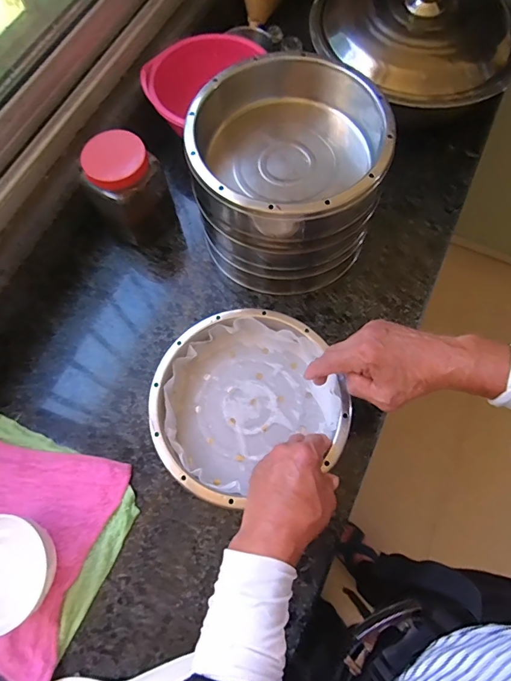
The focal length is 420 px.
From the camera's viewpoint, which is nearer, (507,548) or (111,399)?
(111,399)

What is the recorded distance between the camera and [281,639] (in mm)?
317

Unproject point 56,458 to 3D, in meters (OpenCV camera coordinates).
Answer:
(-0.248, 0.147, 0.520)

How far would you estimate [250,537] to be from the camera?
0.36 meters

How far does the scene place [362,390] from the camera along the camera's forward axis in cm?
41.4

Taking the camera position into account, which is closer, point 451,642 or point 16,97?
point 451,642

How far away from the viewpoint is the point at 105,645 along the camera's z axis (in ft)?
1.52

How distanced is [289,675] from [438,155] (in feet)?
2.33

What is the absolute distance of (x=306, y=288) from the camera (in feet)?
2.02

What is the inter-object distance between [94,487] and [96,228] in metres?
0.37

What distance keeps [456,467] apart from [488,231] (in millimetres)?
1175

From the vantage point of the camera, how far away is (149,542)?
0.50 metres

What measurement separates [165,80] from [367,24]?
311mm

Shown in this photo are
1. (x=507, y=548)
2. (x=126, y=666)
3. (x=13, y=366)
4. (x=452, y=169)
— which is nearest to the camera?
(x=126, y=666)

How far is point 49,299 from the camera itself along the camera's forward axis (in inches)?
23.35

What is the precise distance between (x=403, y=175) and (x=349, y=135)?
0.543ft

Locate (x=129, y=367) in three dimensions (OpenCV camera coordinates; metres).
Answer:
(-0.171, 0.037, 0.567)

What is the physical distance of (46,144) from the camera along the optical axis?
567 millimetres

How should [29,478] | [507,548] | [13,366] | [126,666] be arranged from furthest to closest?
1. [507,548]
2. [13,366]
3. [29,478]
4. [126,666]

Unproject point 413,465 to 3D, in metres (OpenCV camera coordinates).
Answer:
(0.434, 0.344, 1.148)

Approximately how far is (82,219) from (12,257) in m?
0.11

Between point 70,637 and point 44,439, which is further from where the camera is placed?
point 44,439

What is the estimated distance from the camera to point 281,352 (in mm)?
560
